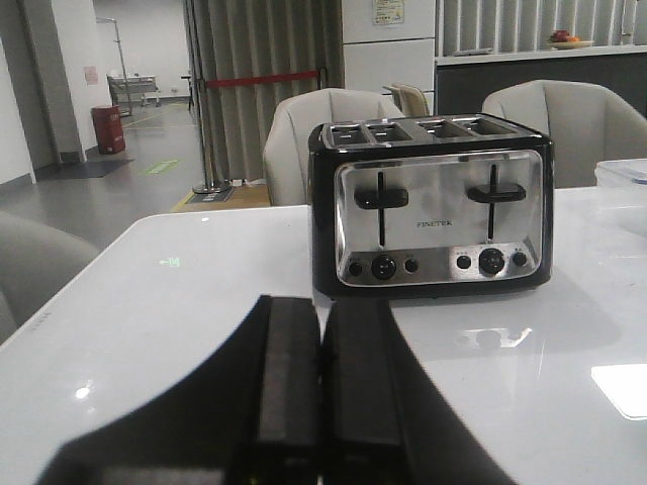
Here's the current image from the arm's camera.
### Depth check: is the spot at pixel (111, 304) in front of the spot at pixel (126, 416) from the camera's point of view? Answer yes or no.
No

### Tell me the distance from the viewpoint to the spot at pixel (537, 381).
16.4 inches

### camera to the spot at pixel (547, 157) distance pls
20.1 inches

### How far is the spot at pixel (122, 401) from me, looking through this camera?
16.7 inches

